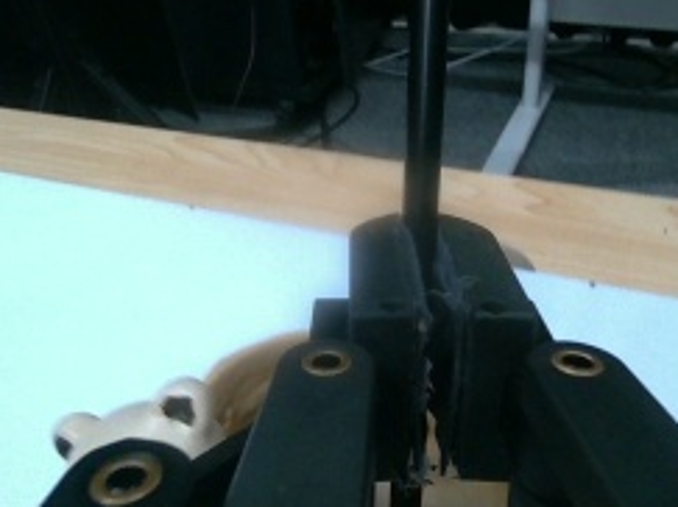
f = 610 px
camera depth of pixel (358, 29): 174.0 centimetres
camera depth of pixel (57, 279): 28.9 centimetres
camera depth of pixel (20, 218): 33.2 centimetres
